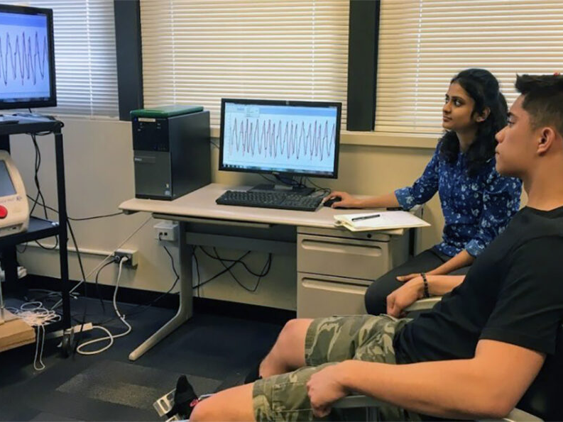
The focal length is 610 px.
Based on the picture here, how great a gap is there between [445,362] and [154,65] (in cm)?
247

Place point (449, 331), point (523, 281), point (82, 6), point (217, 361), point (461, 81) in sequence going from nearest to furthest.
1. point (523, 281)
2. point (449, 331)
3. point (461, 81)
4. point (217, 361)
5. point (82, 6)

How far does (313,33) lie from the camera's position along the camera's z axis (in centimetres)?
287

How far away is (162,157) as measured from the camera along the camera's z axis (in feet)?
8.82

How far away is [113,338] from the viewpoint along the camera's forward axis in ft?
9.79

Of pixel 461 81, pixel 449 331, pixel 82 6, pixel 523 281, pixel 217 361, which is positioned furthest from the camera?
pixel 82 6

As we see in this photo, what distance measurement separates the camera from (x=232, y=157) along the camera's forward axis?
2.86 m

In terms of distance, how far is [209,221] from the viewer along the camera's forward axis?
2501 mm

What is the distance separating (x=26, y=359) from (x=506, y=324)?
232 cm

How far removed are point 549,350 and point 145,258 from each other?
2.54 meters

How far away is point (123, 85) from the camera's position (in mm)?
3205

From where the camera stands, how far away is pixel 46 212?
11.5 feet

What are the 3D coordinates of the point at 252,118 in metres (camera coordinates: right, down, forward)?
(-0.13, -0.43, 2.80)

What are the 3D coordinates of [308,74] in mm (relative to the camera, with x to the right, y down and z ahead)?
(130, -659, 2915)

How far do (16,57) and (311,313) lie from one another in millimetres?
1619

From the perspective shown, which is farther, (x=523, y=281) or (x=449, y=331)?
(x=449, y=331)

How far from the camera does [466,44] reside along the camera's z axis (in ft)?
8.61

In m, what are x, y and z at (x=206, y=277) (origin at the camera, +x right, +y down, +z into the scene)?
(-0.40, 0.36, 3.25)

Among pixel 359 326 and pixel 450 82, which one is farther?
pixel 450 82

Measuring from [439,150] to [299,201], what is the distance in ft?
2.03

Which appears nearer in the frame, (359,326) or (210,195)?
(359,326)

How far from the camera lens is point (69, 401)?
2.43 meters

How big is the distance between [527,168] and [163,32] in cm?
231
